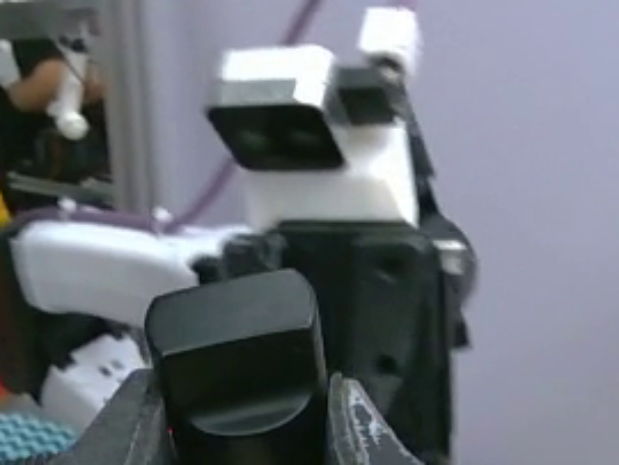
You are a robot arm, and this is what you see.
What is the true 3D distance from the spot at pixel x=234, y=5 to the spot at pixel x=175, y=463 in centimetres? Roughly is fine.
65 cm
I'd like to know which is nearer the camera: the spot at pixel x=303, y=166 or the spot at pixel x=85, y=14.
the spot at pixel x=303, y=166
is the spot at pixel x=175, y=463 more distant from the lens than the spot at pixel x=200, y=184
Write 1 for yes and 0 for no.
0
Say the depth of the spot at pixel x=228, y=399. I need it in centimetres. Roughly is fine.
13 cm
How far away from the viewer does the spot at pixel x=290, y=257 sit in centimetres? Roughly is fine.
31 cm
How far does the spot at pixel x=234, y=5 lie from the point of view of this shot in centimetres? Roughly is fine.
74 cm
